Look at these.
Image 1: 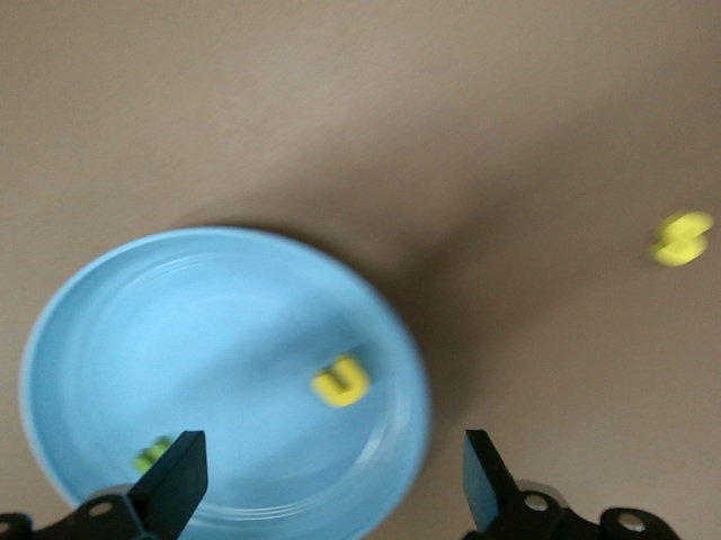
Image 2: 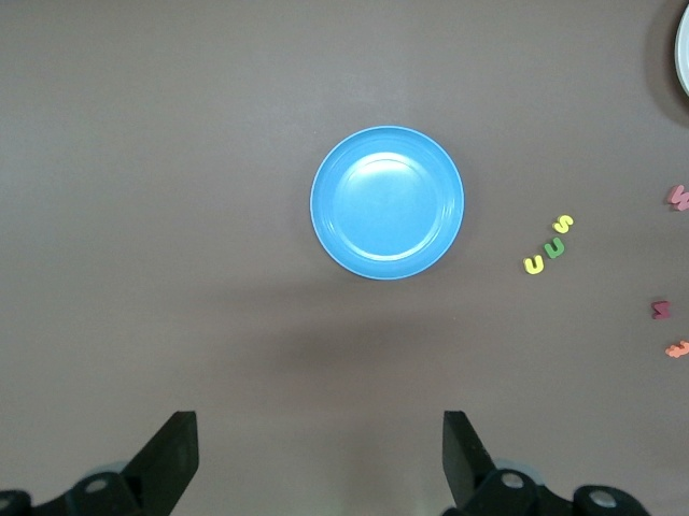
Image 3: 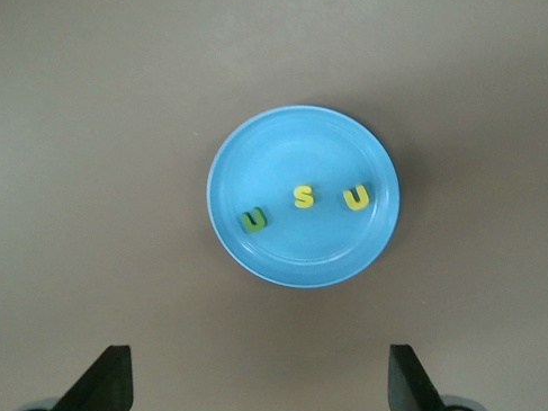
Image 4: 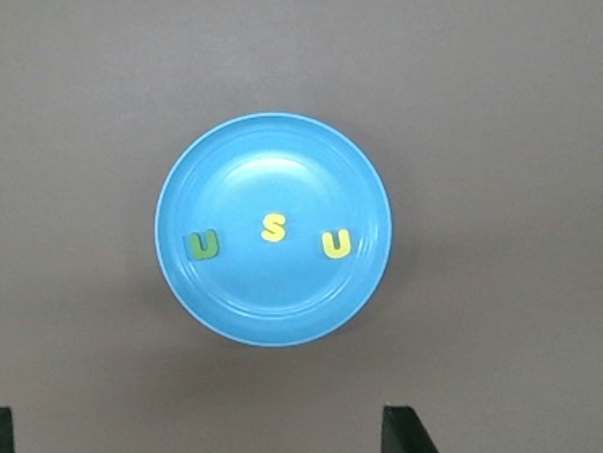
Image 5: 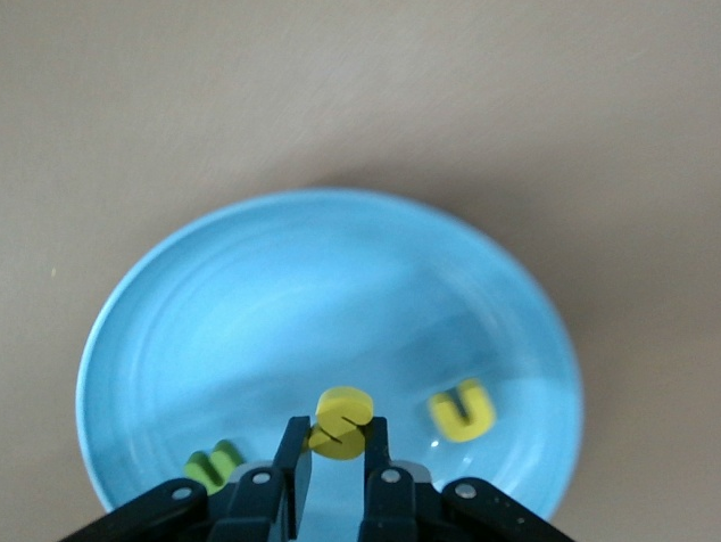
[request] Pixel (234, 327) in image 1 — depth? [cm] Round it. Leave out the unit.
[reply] 22
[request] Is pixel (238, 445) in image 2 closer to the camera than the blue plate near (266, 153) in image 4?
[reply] Nope.
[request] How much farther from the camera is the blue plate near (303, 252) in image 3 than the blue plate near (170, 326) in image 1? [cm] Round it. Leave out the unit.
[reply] 26
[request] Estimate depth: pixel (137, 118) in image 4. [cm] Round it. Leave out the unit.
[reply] 53
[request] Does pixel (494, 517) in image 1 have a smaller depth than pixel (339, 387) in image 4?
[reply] Yep.
